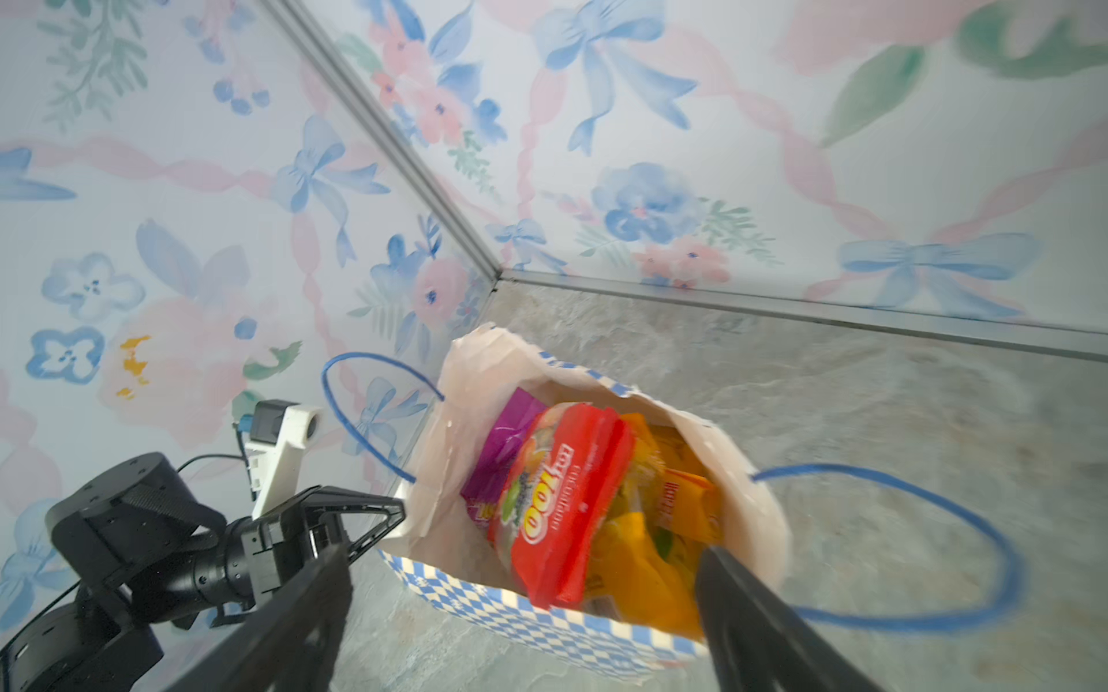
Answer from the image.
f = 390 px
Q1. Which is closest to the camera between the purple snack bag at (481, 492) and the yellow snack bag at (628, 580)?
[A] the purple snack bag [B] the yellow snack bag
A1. B

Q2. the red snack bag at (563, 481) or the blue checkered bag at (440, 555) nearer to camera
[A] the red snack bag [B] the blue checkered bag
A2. A

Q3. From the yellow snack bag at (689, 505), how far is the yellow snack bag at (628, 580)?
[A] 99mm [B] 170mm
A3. A

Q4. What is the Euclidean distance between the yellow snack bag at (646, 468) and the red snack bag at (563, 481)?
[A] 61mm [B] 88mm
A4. B

